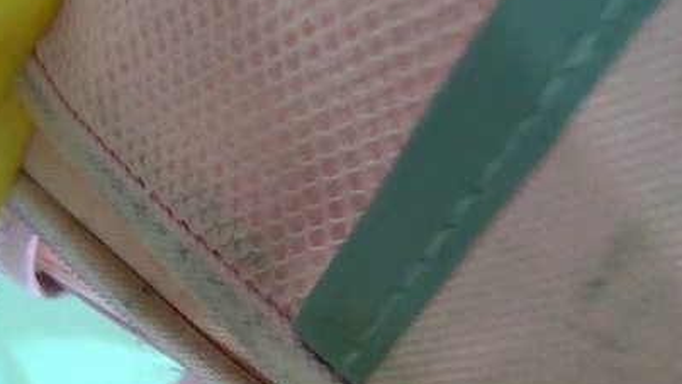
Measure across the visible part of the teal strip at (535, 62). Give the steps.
Physical span ≈ 1.1 cm
Opposite edges: (486, 23), (582, 99)
Span in the image = √((582 - 486)² + (99 - 23)²) = 122 px
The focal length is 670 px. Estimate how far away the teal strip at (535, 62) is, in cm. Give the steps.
Distance from the camera = focal length · physical span / span in the image = 670 · 1.1 / 122 = 6.0 cm
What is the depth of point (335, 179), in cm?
7.0
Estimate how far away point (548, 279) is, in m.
0.07
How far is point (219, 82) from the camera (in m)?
0.07
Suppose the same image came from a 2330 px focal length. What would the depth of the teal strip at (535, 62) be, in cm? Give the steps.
Distance from the camera = focal length · physical span / span in the image = 2330 · 1.1 / 122 = 21.0 cm
